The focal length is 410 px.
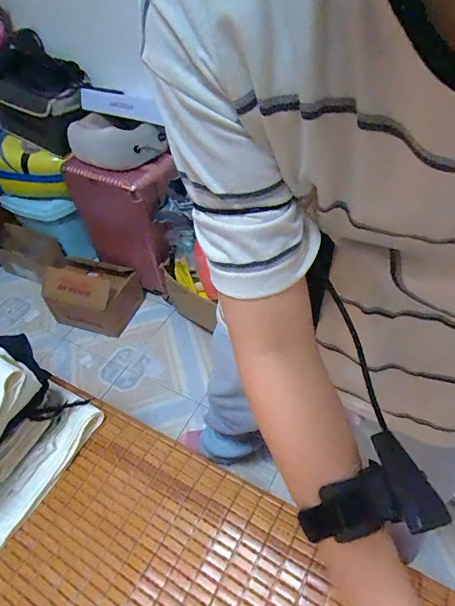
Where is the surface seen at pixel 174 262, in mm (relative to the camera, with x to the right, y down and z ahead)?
(-174, -132, 1327)

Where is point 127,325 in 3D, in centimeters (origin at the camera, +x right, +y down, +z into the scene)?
(-37.5, 8.3, 152.8)

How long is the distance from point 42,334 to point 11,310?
0.233 m

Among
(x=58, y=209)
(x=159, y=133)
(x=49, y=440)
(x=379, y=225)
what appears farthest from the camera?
(x=58, y=209)

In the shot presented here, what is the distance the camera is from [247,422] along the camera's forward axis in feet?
2.478

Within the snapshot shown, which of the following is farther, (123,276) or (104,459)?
(123,276)

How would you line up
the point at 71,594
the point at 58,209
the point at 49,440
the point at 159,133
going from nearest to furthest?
the point at 71,594 → the point at 49,440 → the point at 159,133 → the point at 58,209

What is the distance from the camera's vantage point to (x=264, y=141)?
0.232 metres

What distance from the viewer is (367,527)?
0.906 ft

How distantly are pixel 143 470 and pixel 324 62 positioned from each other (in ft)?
2.035

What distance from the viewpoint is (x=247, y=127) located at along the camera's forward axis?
22.5cm

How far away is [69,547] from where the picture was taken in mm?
584

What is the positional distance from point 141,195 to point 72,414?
769 mm

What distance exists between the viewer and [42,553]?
0.580m

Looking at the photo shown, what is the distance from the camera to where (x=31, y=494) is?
2.047 feet

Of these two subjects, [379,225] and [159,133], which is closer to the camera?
[379,225]

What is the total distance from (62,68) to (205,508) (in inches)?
54.73

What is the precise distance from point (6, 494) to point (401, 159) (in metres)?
0.694

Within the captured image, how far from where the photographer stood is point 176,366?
1.439 metres

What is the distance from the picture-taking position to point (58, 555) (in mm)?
578

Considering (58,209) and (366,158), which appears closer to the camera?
(366,158)

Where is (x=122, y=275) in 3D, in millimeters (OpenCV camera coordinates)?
(-383, -102, 1481)

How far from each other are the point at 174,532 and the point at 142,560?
0.055m
